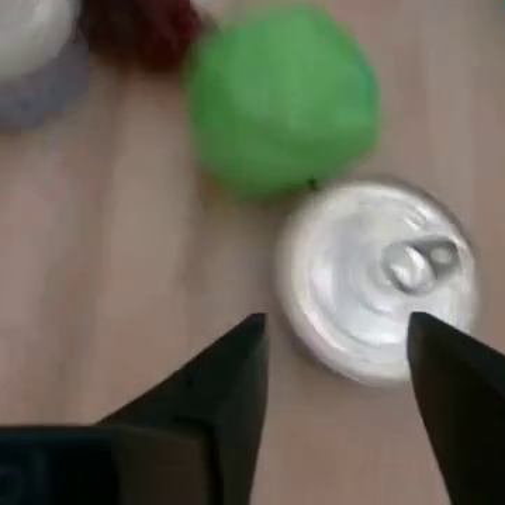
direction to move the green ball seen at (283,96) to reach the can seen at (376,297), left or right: right
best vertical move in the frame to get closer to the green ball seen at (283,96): up
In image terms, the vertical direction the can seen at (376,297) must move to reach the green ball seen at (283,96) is up.
